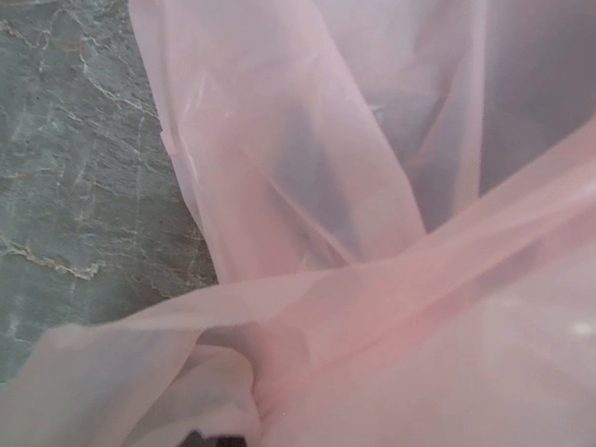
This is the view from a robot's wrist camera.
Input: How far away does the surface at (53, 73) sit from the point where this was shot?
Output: It's 100 mm away.
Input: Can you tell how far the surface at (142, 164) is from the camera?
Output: 107 mm from the camera.
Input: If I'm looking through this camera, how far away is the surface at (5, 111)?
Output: It's roughly 94 mm from the lens.
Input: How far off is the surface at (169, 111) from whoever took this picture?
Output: Somewhere near 112 mm.
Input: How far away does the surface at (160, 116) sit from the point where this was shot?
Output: 111 mm.
